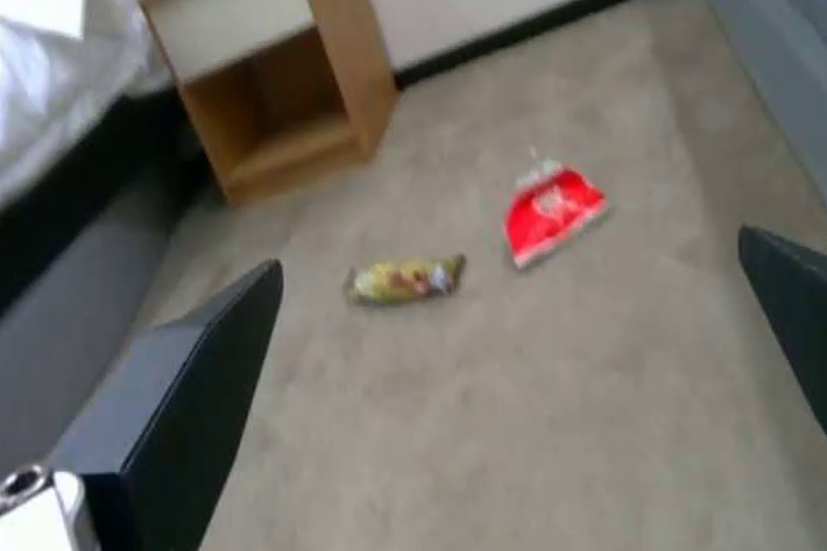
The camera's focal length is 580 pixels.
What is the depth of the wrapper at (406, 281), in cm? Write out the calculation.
Real size: about 6.5 cm
Edge pixels: (404, 261), (409, 303)
Size in pixels = sqrt((409 - 404)^2 + (303 - 261)^2) = 42 px
Depth = focal length * real size / size in pixels = 580 * 6.5 / 42 = 89.8 cm
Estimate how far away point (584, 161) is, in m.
1.01
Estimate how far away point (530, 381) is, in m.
0.70
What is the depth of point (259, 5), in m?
1.23
